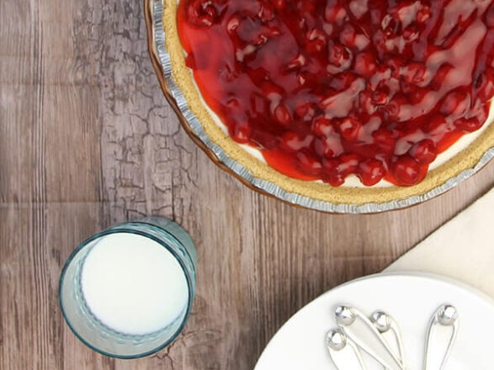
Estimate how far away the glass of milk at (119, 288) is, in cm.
88.5
